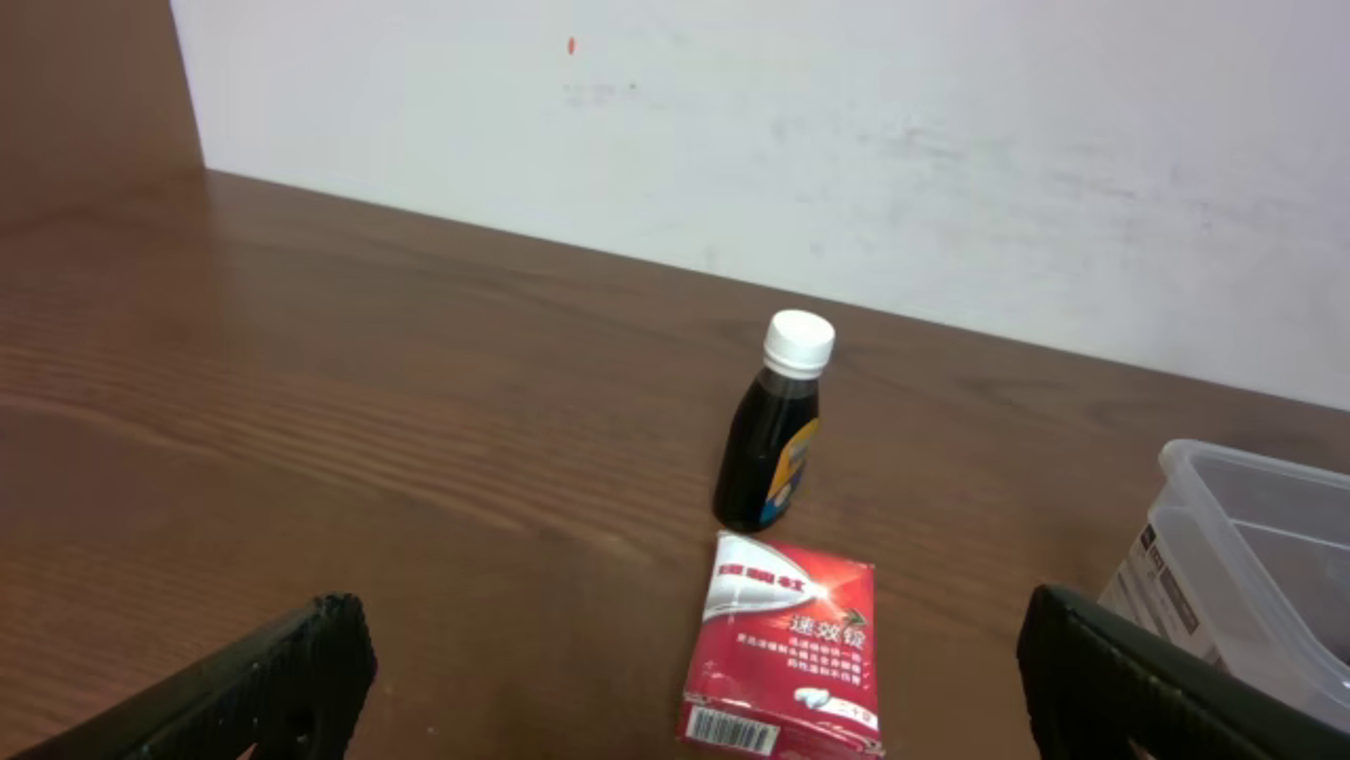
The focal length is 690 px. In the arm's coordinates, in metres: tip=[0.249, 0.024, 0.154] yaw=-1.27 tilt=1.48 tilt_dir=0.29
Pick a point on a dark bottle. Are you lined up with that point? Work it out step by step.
Dark bottle: pixel (775, 423)
Going straight down, the gripper lands: below the image
Gap right in the image ≈ 0.061 m
Gap up in the image ≈ 0.200 m
Image right, in the arm's axes = (cos(yaw), sin(yaw)) = (cos(-1.27), sin(-1.27)) = (0.296, -0.955)
Image up, in the arm's axes = (-sin(yaw), cos(yaw)) = (0.955, 0.296)
Move = gap right × image right + gap up × image up = 0.061 × (0.296, -0.955) + 0.200 × (0.955, 0.296) = (0.209, 0.001) m
Target = tip + move = (0.249, 0.024) + (0.209, 0.001) = (0.458, 0.025) m
Distance to move = √(0.209² + 0.001²) = 0.209 m
Lined up (within 0.02 m)? 0.209 ≥ 0.02, so no
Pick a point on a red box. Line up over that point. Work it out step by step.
Red box: pixel (781, 687)
Going straight down, the gripper lands: below the image
Gap right in the image ≈ 0.059 m
Gap up in the image ≈ 0.084 m
Image right, in the arm's axes = (cos(yaw), sin(yaw)) = (cos(-1.27), sin(-1.27)) = (0.296, -0.955)
Image up, in the arm's axes = (-sin(yaw), cos(yaw)) = (0.955, 0.296)
Move = gap right × image right + gap up × image up = 0.059 × (0.296, -0.955) + 0.084 × (0.955, 0.296) = (0.098, -0.031) m
Target = tip + move = (0.249, 0.024) + (0.098, -0.031) = (0.347, -0.007) m
Distance to move = √(0.098² + (-0.031)²) = 0.103 m
Lined up before moving (within 0.02 m)? 0.103 ≥ 0.02, so no
